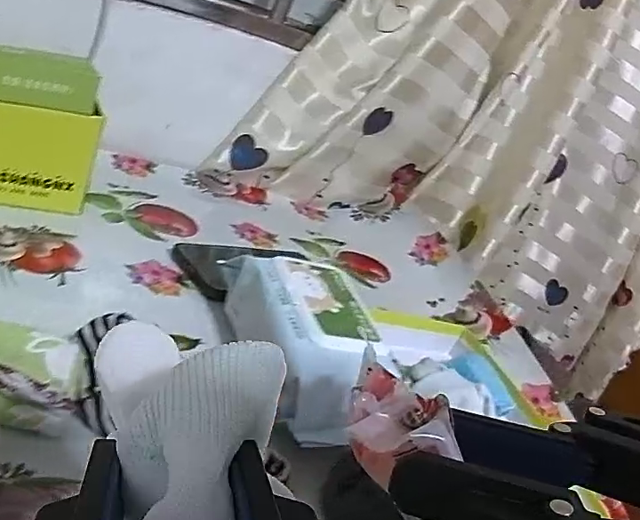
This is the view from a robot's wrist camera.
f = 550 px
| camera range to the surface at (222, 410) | 10 centimetres |
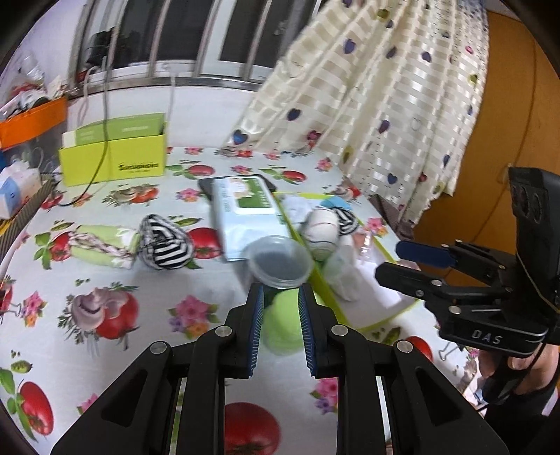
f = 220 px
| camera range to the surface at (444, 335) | 8 centimetres |
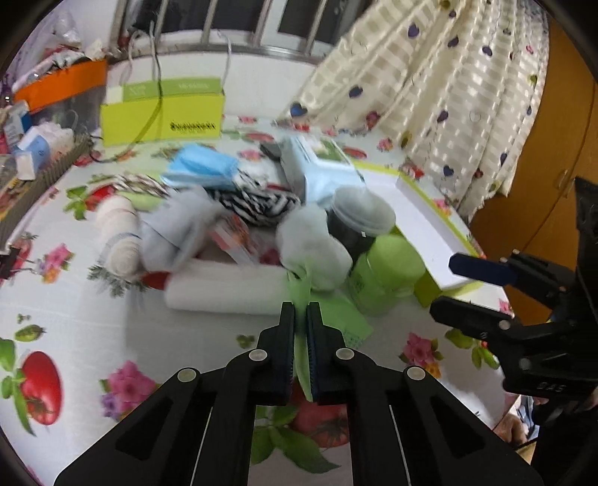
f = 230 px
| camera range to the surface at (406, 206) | 39 centimetres |
